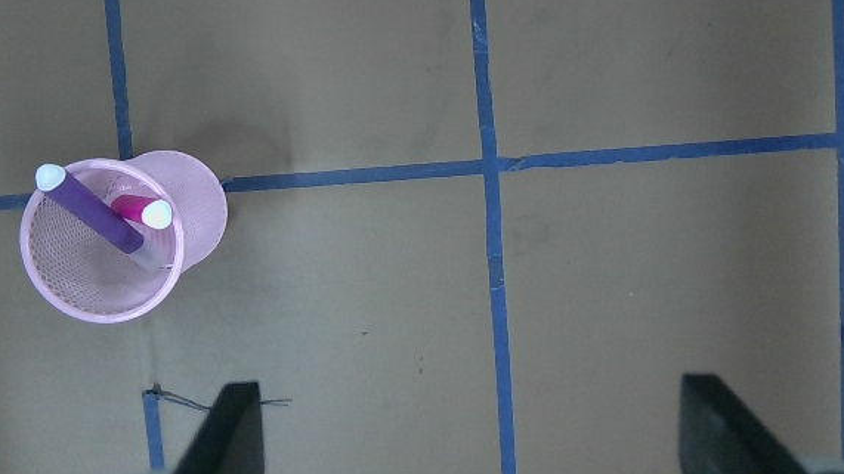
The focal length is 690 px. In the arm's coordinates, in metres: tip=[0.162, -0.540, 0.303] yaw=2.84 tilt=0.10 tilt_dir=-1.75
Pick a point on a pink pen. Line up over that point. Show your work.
Pink pen: pixel (151, 211)
Going straight down, the gripper lands at: (440, 225)
Offset right in the image ≈ -0.154 m
Offset up in the image ≈ 0.024 m
Image right, in the arm's axes = (cos(yaw), sin(yaw)) = (cos(2.84), sin(2.84)) = (-0.955, 0.297)
Image up, in the arm's axes = (-sin(yaw), cos(yaw)) = (-0.297, -0.955)
Move = offset right × image right + offset up × image up = -0.154 × (-0.955, 0.297) + 0.024 × (-0.297, -0.955) = (0.140, -0.069) m
New position = tip + move = (0.162, -0.540) + (0.140, -0.069) = (0.302, -0.609) m
Length of the move = √(0.140² + (-0.069)²) = 0.156 m
Lined up before the move (within 0.02 m)? 0.156 ≥ 0.02, so no
